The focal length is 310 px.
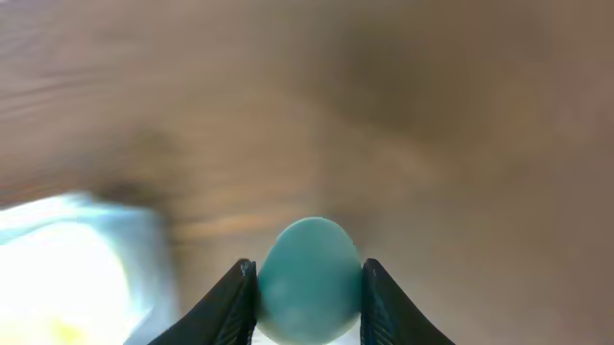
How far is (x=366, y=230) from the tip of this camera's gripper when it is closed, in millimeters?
194

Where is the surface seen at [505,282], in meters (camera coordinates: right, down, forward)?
(0.166, 0.092, 0.254)

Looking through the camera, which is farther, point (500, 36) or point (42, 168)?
point (42, 168)

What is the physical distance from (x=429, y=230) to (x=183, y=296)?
23.8 cm

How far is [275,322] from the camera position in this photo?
0.086 meters

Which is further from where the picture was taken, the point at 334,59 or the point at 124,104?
the point at 124,104

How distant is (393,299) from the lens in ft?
0.223

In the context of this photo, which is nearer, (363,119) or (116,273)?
(116,273)

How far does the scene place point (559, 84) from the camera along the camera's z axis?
269mm

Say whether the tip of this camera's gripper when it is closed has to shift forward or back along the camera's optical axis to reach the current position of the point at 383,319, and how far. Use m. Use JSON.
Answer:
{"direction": "back", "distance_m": 0.029}

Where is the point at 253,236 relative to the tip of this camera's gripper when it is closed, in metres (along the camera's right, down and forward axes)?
(-0.048, 0.027, 0.203)

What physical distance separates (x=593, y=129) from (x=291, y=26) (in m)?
0.287

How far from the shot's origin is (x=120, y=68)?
35.1 cm

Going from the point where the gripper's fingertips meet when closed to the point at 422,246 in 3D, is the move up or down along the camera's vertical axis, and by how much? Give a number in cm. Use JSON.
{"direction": "down", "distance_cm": 3.1}

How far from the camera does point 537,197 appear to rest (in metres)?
0.259

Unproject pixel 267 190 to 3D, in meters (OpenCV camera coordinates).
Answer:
(-0.036, 0.018, 0.302)

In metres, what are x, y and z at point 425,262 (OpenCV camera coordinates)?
(0.104, 0.078, 0.267)

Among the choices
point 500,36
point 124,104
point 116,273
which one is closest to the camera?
point 116,273

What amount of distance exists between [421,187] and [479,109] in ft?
0.286

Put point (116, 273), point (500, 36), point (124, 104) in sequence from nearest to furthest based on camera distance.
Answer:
1. point (116, 273)
2. point (500, 36)
3. point (124, 104)

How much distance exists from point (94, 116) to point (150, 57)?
0.092 meters

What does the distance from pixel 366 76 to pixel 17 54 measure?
0.423 m

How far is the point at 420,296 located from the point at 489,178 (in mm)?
118

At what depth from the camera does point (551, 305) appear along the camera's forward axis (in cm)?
24.6

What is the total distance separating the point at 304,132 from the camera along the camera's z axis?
0.303 meters

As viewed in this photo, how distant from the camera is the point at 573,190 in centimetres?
25.5

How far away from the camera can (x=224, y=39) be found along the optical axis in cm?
33.2
